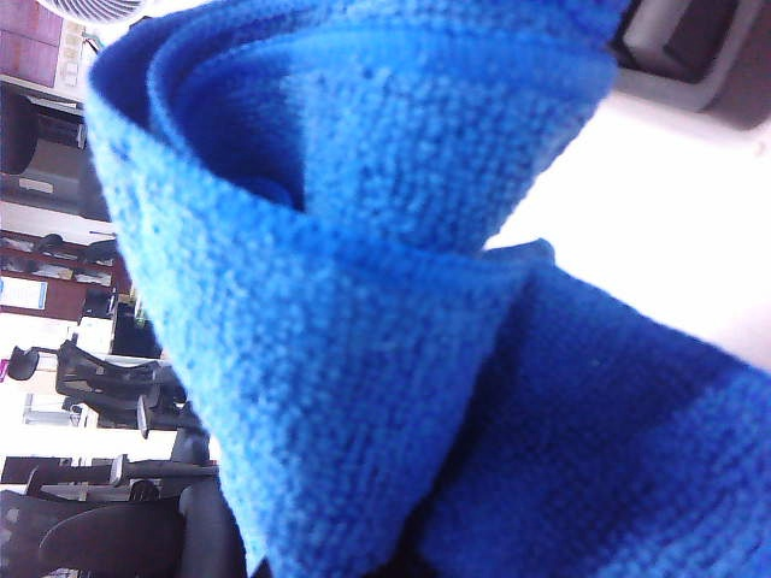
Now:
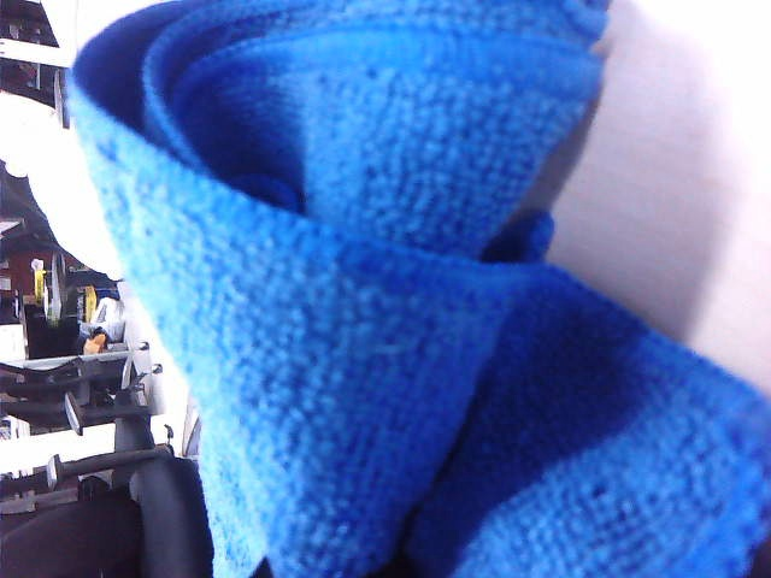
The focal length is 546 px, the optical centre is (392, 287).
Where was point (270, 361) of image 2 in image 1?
moved
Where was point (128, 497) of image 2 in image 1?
[176, 510]
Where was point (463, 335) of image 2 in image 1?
moved
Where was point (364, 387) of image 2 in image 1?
moved
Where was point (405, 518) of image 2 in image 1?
moved
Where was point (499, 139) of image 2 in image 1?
moved
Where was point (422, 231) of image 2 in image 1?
moved
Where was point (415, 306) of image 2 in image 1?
moved
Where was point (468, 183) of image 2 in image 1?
moved
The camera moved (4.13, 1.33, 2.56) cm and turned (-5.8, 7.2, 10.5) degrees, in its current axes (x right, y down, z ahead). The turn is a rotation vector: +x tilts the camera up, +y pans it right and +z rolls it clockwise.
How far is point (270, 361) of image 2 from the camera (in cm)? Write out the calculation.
In image 1: it moved, so can't triangulate
Depth ~ 7.4 cm
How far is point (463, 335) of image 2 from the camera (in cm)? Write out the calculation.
In image 1: it moved, so can't triangulate
Depth ~ 7.8 cm
